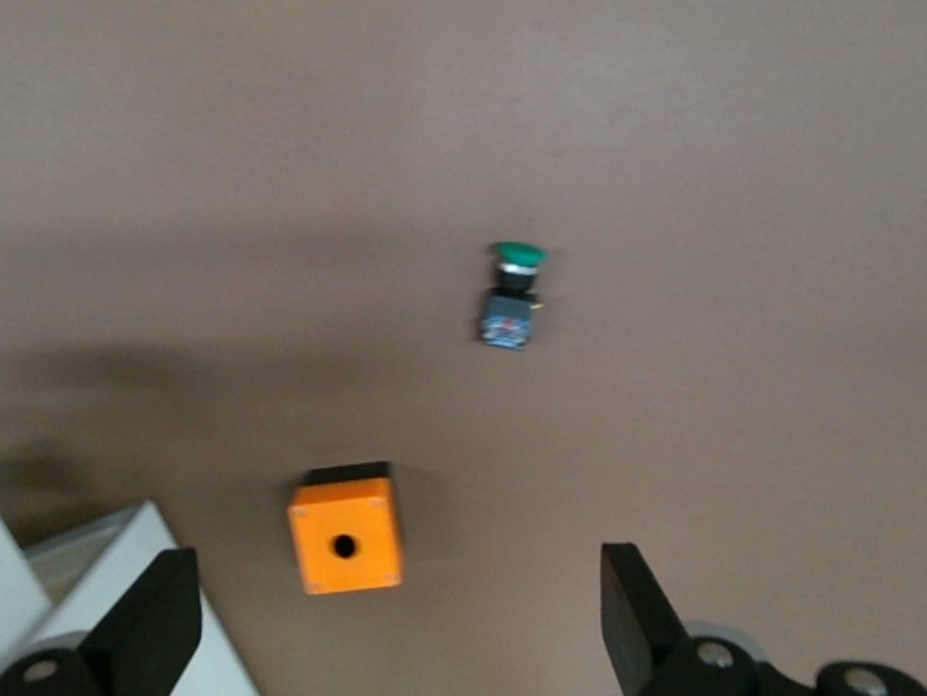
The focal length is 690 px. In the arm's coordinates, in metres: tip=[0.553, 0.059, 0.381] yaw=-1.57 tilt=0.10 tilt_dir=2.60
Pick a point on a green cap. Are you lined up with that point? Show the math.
Green cap: pixel (514, 253)
Going straight down, the gripper lands at: (453, 283)
Gap right in the picture ~ 0.047 m
Gap up in the picture ~ 0.027 m
Picture right, in the arm's axes = (cos(yaw), sin(yaw)) = (cos(-1.57), sin(-1.57)) = (0.001, -1.000)
Picture up, in the arm's axes = (-sin(yaw), cos(yaw)) = (1.000, 0.001)
Move = gap right * picture right + gap up * picture up = 0.047 * (0.001, -1.000) + 0.027 * (1.000, 0.001) = (0.027, -0.047) m
New position = tip + move = (0.553, 0.059) + (0.027, -0.047) = (0.580, 0.012) m
Distance to move = sqrt(0.027**2 + (-0.047)**2) = 0.054 m
Lined up (within 0.02 m)? 0.054 >= 0.02, so no
